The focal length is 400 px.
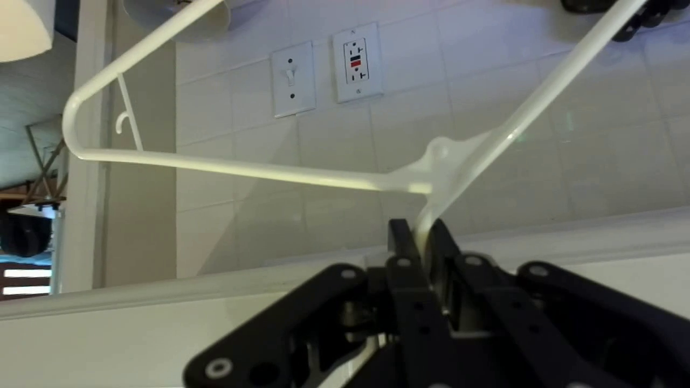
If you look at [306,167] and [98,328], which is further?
[306,167]

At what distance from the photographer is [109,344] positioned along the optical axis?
0.241 m

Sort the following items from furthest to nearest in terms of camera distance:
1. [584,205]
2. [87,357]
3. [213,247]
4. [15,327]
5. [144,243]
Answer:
[144,243]
[213,247]
[584,205]
[15,327]
[87,357]

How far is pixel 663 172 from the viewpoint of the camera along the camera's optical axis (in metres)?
0.435

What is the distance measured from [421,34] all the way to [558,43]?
17.4 centimetres

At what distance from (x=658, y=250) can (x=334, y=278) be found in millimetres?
159

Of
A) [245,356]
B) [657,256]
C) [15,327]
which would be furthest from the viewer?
[15,327]

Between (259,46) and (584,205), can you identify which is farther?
(259,46)

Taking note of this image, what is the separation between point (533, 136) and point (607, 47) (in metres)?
0.136

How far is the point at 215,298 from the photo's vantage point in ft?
0.728

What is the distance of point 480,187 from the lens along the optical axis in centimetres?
49.1

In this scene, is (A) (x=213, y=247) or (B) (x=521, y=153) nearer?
(B) (x=521, y=153)

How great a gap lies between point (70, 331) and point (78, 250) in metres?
0.504

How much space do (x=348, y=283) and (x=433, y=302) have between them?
0.086 feet

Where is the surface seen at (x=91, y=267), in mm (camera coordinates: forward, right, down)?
(654, -421, 118)

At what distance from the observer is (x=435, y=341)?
0.084m

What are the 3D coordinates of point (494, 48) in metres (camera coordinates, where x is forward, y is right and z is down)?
(0.516, 0.193, -0.193)

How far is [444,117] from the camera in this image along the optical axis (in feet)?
1.709

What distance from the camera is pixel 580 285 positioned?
0.112 metres

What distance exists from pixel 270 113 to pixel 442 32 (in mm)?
274

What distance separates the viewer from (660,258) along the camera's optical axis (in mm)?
179

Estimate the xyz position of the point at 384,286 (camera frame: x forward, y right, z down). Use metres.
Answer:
(0.121, 0.012, 0.028)

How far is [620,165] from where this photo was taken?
44.9cm
